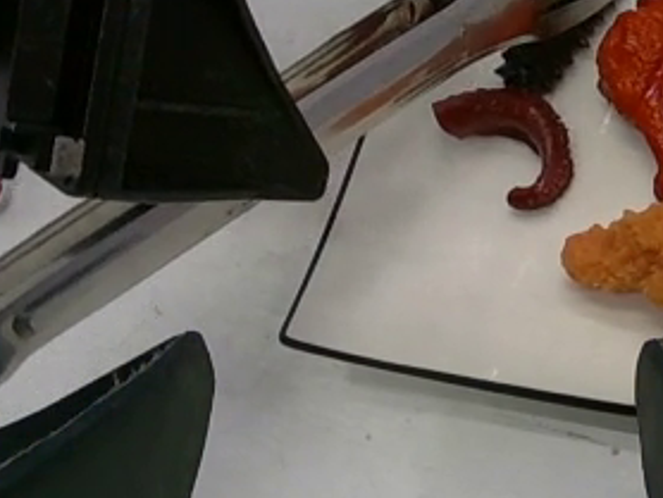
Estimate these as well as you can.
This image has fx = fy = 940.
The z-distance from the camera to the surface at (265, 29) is 45 centimeters.
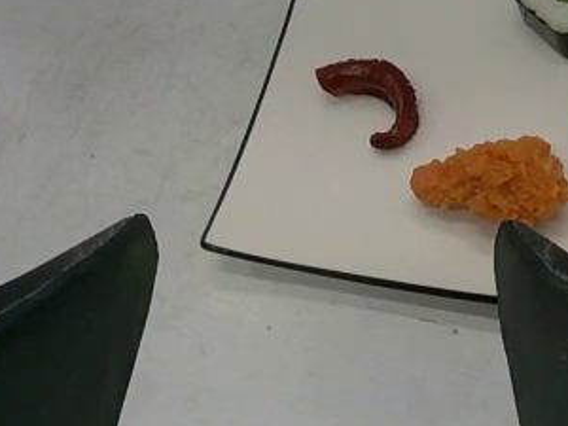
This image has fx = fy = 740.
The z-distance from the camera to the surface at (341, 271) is 34 centimeters.
